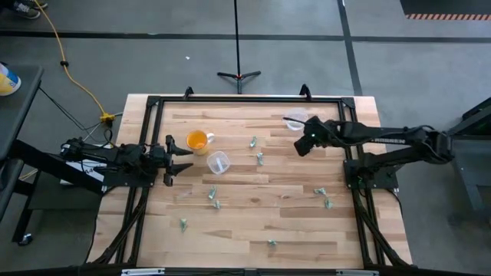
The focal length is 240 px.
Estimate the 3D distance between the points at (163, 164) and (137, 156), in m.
0.088
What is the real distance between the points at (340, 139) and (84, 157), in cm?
92.8
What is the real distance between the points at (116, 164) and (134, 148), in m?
0.121
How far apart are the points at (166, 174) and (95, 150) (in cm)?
28.2
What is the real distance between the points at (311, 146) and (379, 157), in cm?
24.0
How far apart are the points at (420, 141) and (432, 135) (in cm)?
8.2
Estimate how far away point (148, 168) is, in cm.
85.6
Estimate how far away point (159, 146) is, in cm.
81.7
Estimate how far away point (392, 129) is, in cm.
71.9
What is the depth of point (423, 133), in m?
0.684
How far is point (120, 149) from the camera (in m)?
0.787
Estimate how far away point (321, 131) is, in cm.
80.2
